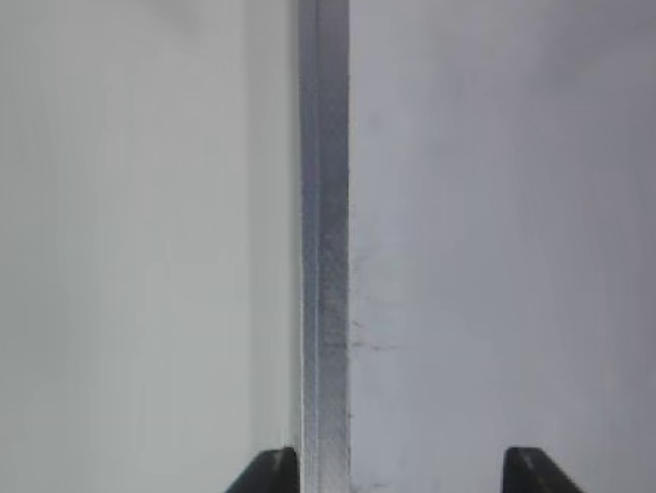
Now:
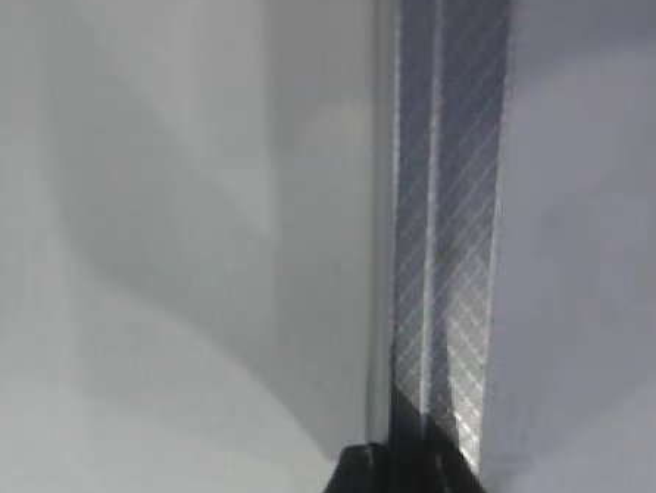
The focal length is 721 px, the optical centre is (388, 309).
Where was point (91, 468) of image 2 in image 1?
[150, 258]
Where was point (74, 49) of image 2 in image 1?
[163, 49]
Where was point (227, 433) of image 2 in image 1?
[220, 243]
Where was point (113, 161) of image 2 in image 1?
[175, 98]
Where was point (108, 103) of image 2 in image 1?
[175, 72]
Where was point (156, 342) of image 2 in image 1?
[188, 188]
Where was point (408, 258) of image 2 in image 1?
[308, 142]
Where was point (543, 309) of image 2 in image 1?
[373, 170]
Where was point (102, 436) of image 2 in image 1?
[157, 239]
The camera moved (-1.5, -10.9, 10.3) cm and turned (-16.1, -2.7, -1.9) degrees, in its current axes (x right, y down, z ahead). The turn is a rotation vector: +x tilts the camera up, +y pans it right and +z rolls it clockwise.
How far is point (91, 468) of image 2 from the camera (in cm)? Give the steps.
Match in image 1: (150, 258)
Lens distortion: small
Corrected for the turn = (150, 258) rotated by (16.1, 2.7, 1.9) degrees = (179, 39)
Shift in y = 39 - 468 = -429 px
Pixels from centre = 39 - 309 = -270 px
Depth = (focal length * move down - pixels from centre * move ahead) / shift = (721 * (-10.9) - (-270) * 10.3) / (-429) = (-7858.9 - (-2781)) / (-429) = -5077.9 / (-429) = 11.8 cm
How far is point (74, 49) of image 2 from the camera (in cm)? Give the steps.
Match in image 1: (163, 49)
Lens distortion: small
Corrected for the turn = (163, 49) rotated by (16.1, 2.7, 1.9) degrees = (181, -216)
Shift in y = -216 - 49 = -265 px
Pixels from centre = -216 - 309 = -525 px
Depth = (focal length * move down - pixels from centre * move ahead) / shift = (721 * (-10.9) - (-525) * 10.3) / (-265) = (-7858.9 - (-5407.5)) / (-265) = -2451.4 / (-265) = 9.3 cm
